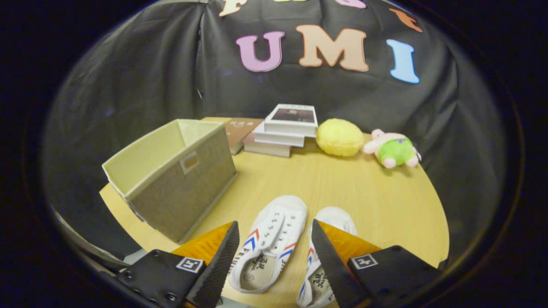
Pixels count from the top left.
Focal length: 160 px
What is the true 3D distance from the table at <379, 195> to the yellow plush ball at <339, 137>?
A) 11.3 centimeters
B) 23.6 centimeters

B

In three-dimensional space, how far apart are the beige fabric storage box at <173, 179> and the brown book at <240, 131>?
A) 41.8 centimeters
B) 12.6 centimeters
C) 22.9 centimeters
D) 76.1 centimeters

A

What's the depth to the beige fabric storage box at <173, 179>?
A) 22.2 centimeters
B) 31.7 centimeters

A

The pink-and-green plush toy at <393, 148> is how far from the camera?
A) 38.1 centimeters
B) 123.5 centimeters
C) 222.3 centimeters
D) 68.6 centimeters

A

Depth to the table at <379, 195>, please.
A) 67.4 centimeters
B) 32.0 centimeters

B

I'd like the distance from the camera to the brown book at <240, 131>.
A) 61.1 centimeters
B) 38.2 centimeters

A

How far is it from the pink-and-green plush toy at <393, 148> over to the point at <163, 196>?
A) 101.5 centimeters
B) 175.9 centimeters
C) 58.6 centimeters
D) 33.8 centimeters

C

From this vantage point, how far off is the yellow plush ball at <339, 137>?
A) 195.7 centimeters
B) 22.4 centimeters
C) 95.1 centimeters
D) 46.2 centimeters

D

